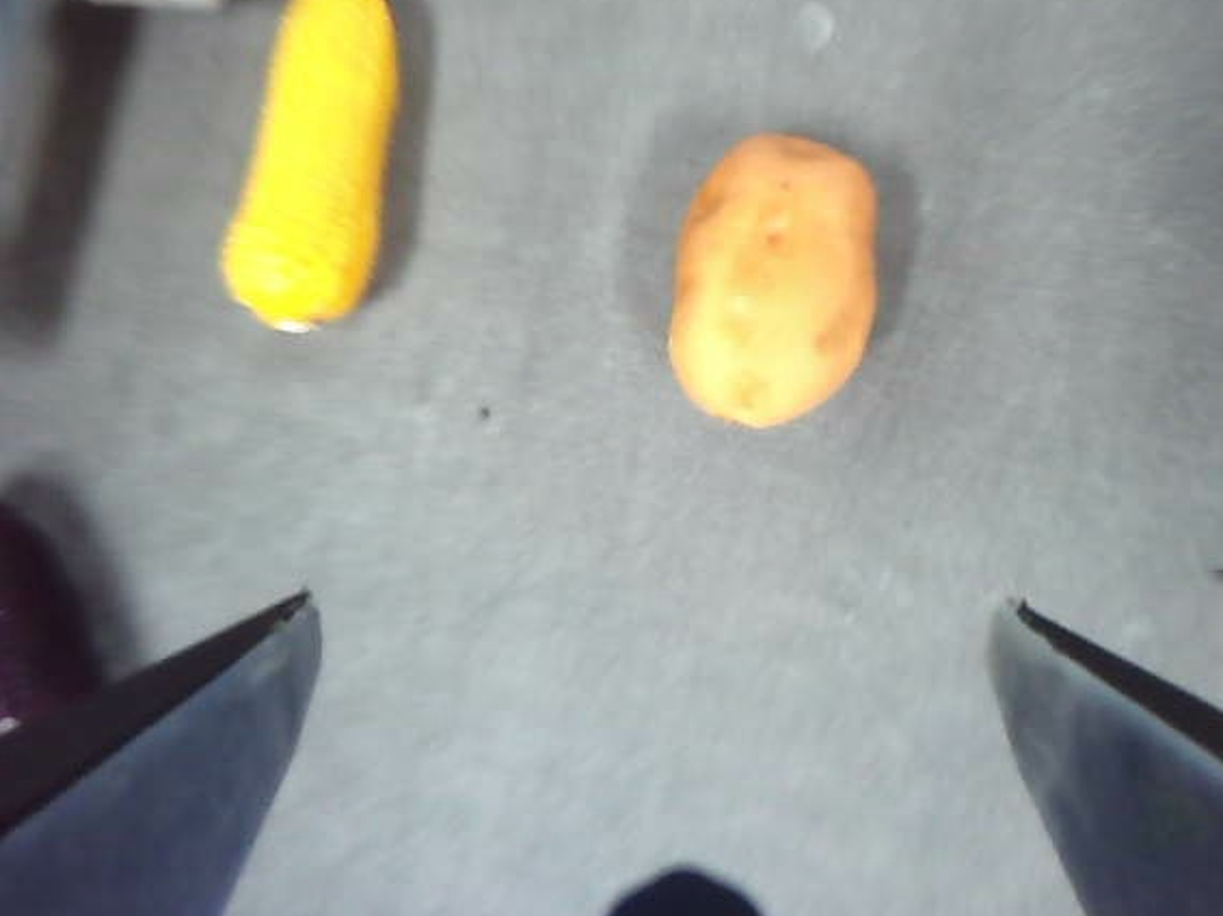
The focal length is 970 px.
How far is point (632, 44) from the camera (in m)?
0.359
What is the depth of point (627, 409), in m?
0.342
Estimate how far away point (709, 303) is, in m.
0.291
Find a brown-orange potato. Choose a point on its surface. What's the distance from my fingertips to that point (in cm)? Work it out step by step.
Where the fingertips would meet: pixel (671, 618), depth ~ 13.4 cm
Brown-orange potato: pixel (774, 277), depth ~ 28.4 cm
Forward = object depth - fingertip depth = 28.4 - 13.4 = 15.0 cm
Right of the fingertips ~ 3.0 cm
Down from the fingertips ~ -7.1 cm
Straight-line distance = sqrt(forward**2 + right**2 + down**2) = sqrt(15.0**2 + 3.0**2 + (-7.1)**2) = 16.9 cm
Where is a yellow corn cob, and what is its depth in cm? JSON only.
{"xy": [312, 150], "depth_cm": 32.9}
